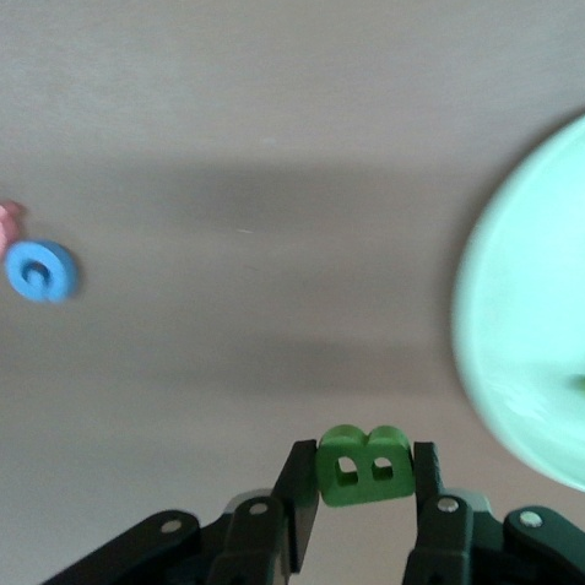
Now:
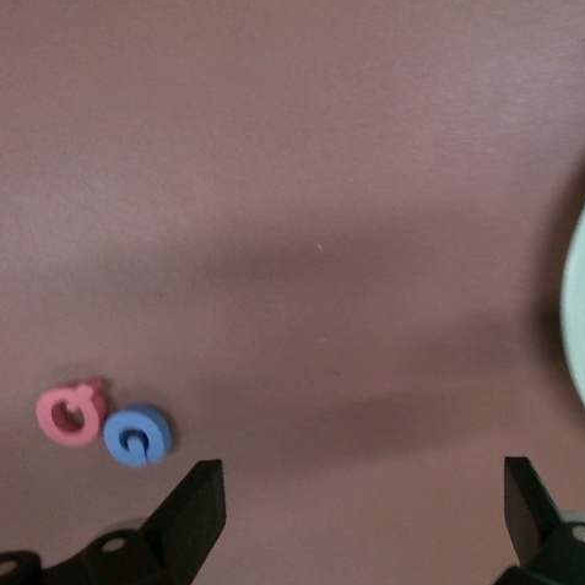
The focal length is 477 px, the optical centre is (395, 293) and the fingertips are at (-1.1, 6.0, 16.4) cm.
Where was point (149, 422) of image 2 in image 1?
[56, 262]
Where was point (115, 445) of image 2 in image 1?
[15, 272]
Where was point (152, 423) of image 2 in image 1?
[60, 265]
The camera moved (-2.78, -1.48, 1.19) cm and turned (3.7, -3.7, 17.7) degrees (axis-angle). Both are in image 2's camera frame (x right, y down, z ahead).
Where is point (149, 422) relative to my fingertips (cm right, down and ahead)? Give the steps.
In image 1: (56, 262)
Lens distortion: small
With the camera's turn undone = (56, 262) rotated by (-3.7, 3.7, -17.7) degrees = (109, 389)
Parallax in x = 109 - 149 = -40 px
Pixels from centre = 109 - 395 = -286 px
Depth = (focal length * move right - pixels from centre * move ahead) / parallax = (477 * (-2.78) - (-286) * 1.19) / (-40) = (-1326.06 - (-340.34)) / (-40) = -985.72 / (-40) = 24.6 cm
Right of the camera ≈ -12.9 cm
Down from the camera ≈ 6.7 cm
Offset = (right, down, depth) - fingertips = (-12.9, 6.7, 24.6) - (-1.1, 6.0, 16.4) = (-11.8, 0.7, 8.2) cm
Between the fingers? no
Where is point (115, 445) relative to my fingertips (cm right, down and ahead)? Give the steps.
In image 1: (15, 272)
Lens distortion: small
With the camera's turn undone = (15, 272) rotated by (-3.7, 3.7, -17.7) degrees = (76, 410)
Parallax in x = 76 - 115 = -39 px
Pixels from centre = 76 - 395 = -319 px
Depth = (focal length * move right - pixels from centre * move ahead) / parallax = (477 * (-2.78) - (-319) * 1.19) / (-39) = (-1326.06 - (-379.61)) / (-39) = -946.45 / (-39) = 24.3 cm
Right of the camera ≈ -14.4 cm
Down from the camera ≈ 7.9 cm
Offset = (right, down, depth) - fingertips = (-14.4, 7.9, 24.3) - (-1.1, 6.0, 16.4) = (-13.3, 1.9, 7.9) cm
Between the fingers? no
